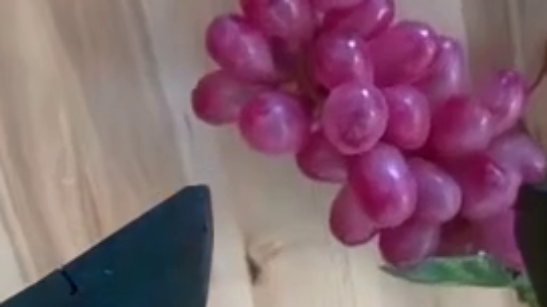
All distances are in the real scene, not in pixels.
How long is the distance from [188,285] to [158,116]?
14.2 cm

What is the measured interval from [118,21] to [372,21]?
3.55 inches

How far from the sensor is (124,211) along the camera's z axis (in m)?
0.237

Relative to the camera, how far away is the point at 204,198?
0.102 metres

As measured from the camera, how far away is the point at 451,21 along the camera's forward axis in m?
0.219

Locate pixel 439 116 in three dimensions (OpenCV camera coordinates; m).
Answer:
(0.045, -0.010, 0.174)

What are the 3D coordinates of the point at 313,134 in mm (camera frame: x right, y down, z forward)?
(11, -5, 175)

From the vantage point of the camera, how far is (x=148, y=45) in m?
0.218

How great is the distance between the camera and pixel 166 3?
0.213 m

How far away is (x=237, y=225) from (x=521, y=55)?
0.387 feet

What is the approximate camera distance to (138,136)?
8.99 inches

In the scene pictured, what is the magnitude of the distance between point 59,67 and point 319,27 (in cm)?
9.6

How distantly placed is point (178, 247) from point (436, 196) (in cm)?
10.0

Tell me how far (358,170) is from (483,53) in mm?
83

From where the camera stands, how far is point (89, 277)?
73 millimetres

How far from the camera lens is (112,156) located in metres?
0.230

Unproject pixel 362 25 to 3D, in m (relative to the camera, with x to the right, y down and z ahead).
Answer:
(0.024, -0.034, 0.169)

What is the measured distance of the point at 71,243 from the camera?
0.240 meters
